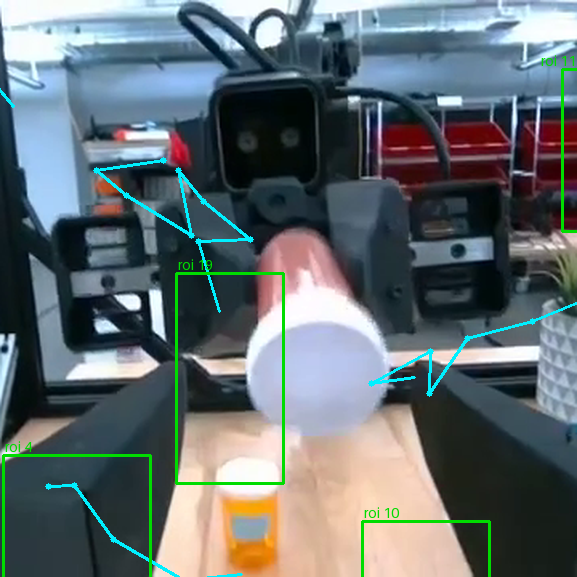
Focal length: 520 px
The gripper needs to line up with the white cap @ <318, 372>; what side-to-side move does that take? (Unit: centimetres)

Right: 0.2 cm.

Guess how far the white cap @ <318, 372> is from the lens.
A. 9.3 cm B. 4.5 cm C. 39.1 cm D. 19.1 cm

A

